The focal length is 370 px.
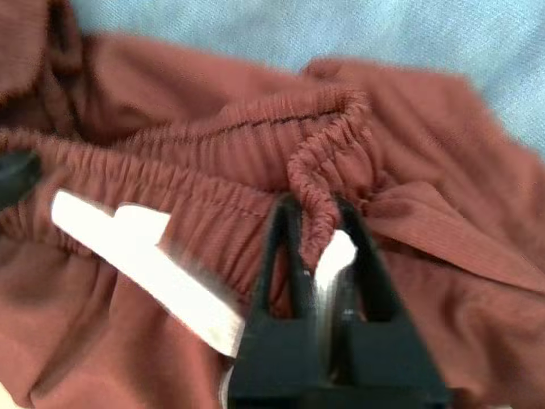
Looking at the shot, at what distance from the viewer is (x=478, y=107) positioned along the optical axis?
0.13 meters

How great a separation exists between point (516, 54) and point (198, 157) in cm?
12.8

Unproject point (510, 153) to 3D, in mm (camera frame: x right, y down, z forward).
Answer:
(85, -18, 128)

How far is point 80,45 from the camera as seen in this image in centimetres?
16.0

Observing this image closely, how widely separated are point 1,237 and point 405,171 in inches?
6.02

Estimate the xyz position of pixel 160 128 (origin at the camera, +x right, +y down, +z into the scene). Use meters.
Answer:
(-0.046, -0.031, 0.151)

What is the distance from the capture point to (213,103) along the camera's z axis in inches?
5.81

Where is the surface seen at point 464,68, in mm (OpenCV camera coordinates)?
(77, -54, 143)

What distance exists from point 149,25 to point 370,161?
11.9cm

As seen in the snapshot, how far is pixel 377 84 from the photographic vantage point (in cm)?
13.3

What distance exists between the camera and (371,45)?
0.15m

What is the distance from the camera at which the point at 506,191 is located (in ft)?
0.42

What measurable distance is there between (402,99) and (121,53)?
4.50 inches

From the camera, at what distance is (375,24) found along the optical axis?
0.477 ft

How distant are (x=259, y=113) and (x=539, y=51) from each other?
0.356 feet

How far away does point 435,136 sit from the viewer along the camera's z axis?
0.437 ft

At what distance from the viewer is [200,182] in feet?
0.43

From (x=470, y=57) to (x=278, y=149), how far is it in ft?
0.28
